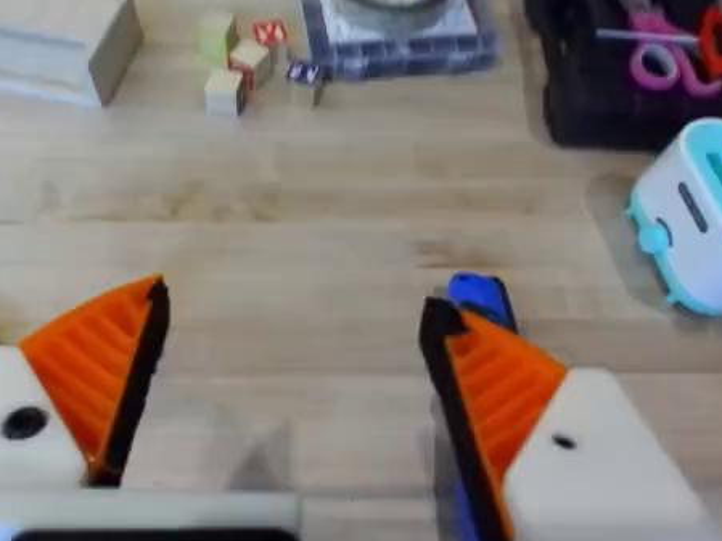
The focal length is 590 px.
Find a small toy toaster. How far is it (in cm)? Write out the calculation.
Location: (716, 213)
Opposite edges: (711, 118), (711, 314)
Size in pixels = 314 − 118 = 196 px
True size ≈ 14.8 cm
Distance = focal length × true size ÷ size in pixels = 590 × 14.8 ÷ 196 = 44.6 cm
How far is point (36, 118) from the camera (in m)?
0.55
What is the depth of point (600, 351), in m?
0.46
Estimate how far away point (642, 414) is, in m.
0.43
